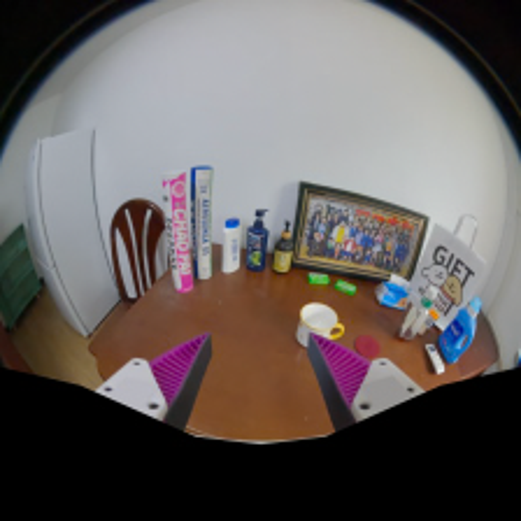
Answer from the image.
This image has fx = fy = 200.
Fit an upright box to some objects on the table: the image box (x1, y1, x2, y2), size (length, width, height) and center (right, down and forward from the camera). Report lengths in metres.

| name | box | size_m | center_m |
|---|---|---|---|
| white mug | [295, 302, 344, 347] | [0.146, 0.098, 0.092] | [0.168, 0.182, 0.504] |

